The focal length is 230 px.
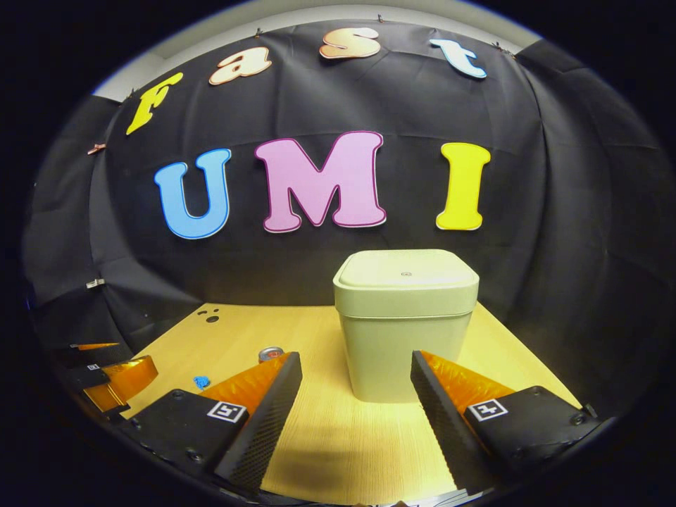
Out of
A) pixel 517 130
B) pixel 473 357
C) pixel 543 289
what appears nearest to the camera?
pixel 473 357

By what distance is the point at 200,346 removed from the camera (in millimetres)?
554

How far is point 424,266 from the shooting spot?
0.308m

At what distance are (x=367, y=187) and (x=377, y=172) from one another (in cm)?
5.7

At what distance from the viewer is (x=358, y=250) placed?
66.3cm

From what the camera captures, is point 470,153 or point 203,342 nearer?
point 470,153

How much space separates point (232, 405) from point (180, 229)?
76.2 cm

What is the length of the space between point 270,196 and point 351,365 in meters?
0.525

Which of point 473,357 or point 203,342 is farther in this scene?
point 203,342

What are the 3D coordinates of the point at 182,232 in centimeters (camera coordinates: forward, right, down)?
(63.1, -52.7, -8.6)

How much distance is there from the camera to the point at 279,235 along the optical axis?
658 millimetres

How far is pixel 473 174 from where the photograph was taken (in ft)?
1.749

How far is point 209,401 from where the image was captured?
0.211ft

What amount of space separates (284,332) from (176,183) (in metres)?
0.644

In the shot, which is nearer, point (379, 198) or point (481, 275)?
point (379, 198)

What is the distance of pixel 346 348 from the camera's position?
31.5cm

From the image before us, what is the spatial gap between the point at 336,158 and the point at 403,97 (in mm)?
293

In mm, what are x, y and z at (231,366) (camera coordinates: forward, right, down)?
(469, -282, 325)

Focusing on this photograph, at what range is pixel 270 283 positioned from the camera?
75.5 centimetres

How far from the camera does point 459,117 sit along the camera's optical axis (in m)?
0.471

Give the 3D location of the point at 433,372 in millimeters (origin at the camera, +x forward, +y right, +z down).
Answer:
(98, 50, 72)

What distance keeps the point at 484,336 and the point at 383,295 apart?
42.5cm

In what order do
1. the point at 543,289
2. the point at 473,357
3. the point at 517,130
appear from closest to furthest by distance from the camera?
the point at 473,357 → the point at 517,130 → the point at 543,289
